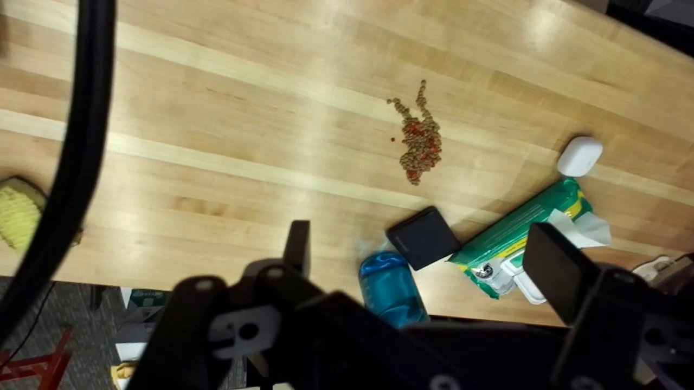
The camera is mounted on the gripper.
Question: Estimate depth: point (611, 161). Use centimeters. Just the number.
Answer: 62.6

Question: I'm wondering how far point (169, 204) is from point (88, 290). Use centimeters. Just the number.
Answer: 191.1

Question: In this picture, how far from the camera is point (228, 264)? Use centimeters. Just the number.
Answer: 62.3

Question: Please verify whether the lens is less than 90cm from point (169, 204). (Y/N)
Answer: Y

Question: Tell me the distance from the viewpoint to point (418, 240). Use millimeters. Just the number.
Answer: 643

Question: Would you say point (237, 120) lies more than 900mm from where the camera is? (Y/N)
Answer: N

